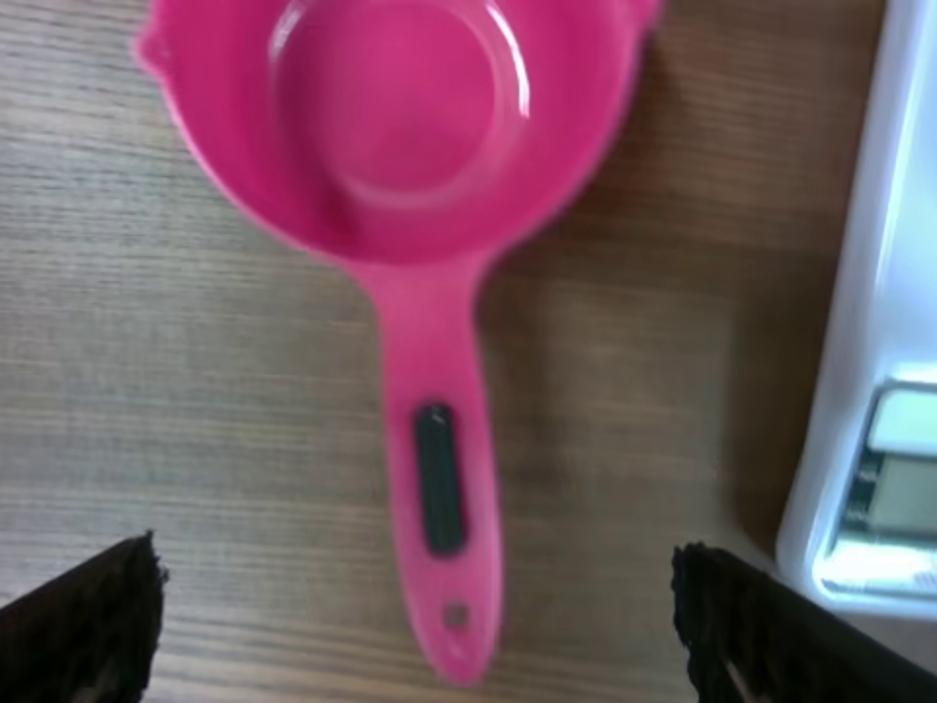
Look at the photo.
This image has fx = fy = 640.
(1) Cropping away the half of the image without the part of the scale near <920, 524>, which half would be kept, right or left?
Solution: Right
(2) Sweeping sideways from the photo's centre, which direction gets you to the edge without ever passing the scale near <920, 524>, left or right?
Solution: Left
